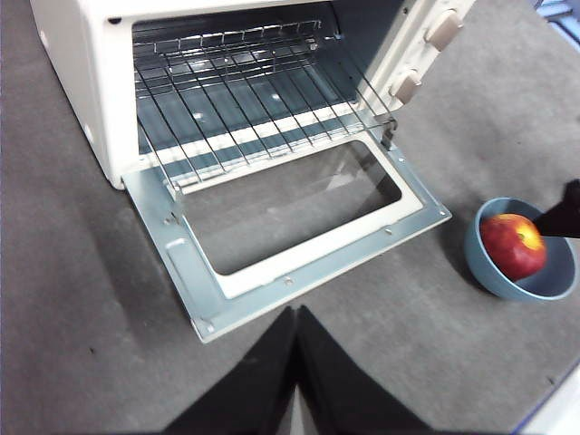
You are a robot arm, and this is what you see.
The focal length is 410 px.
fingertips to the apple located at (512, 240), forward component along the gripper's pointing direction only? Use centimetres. 28.2cm along the approach axis.
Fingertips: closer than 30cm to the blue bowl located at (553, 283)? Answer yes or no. No.
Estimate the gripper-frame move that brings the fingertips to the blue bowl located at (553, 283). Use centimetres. It's 27.3cm right, 15.0cm down and 28.6cm forward in the gripper's frame.
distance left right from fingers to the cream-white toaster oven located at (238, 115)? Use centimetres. 6.8cm left.
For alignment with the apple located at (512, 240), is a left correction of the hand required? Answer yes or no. No.
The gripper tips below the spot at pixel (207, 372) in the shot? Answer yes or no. No.
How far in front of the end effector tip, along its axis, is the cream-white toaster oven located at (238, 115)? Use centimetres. 37.9cm or so.
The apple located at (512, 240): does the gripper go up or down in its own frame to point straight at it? To aim directly at the apple located at (512, 240), the end effector must shift, in its own frame, down.
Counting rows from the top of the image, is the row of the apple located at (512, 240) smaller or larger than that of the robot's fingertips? The row number is smaller for the apple located at (512, 240).
